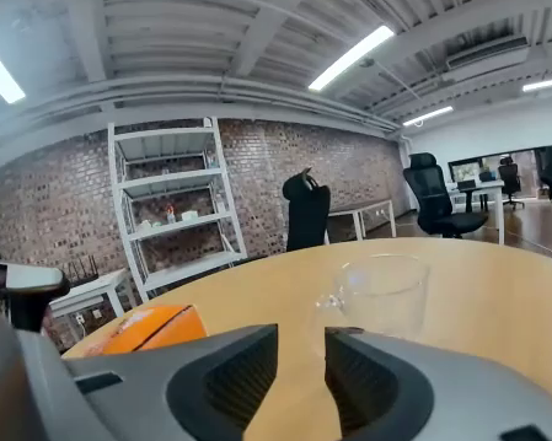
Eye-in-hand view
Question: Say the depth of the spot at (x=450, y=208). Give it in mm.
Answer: 1446

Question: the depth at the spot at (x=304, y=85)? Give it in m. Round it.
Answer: 2.84

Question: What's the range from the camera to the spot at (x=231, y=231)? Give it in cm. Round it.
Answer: 235

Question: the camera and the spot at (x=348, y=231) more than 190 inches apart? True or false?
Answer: False

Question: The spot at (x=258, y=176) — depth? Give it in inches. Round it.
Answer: 103

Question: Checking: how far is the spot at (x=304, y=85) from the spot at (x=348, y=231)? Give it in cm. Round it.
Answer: 281

